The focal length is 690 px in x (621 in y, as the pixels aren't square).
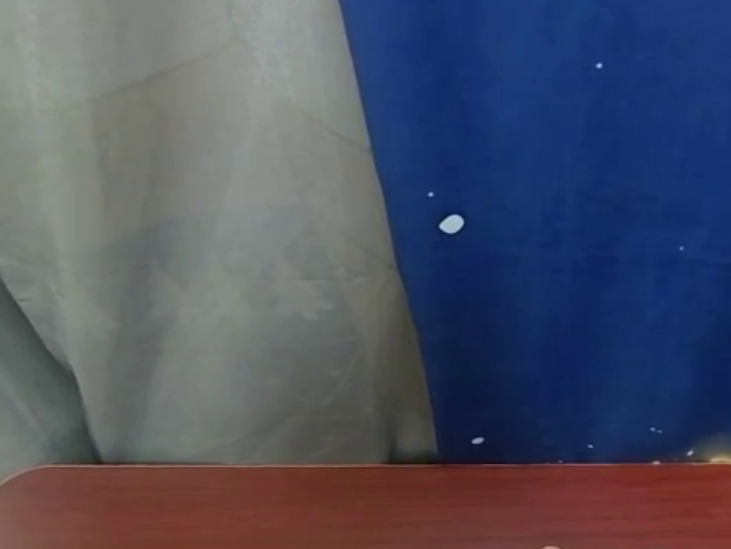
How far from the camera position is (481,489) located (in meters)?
0.674

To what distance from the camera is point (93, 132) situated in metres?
0.543

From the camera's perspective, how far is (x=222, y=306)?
0.617 meters

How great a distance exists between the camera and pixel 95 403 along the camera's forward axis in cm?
72.4

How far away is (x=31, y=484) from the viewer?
750mm

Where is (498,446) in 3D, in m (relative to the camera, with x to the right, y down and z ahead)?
(0.132, 0.193, 0.680)

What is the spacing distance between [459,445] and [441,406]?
2.67 inches

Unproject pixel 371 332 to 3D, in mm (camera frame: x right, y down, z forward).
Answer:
(6, 56, 606)

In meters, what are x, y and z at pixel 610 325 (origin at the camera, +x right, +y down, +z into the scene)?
(0.204, 0.045, 0.556)

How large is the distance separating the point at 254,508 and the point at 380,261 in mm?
311

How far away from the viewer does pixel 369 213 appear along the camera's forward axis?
53.6 centimetres

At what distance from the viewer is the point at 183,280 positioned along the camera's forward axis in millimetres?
619

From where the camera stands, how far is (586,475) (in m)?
0.673

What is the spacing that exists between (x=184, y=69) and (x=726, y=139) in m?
0.357

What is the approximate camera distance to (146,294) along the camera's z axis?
24.81 inches
